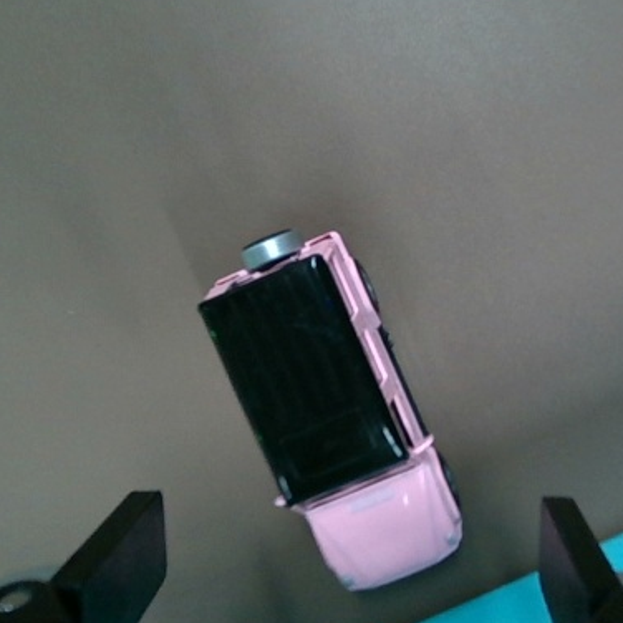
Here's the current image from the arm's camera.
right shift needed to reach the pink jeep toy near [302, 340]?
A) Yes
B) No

B

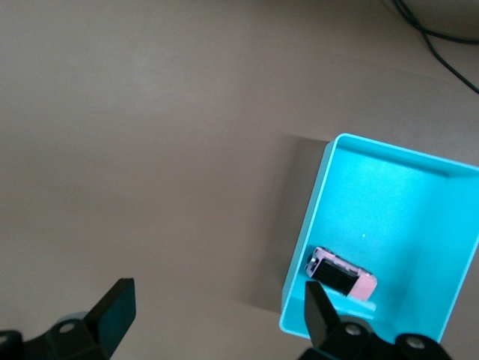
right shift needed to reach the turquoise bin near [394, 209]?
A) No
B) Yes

B

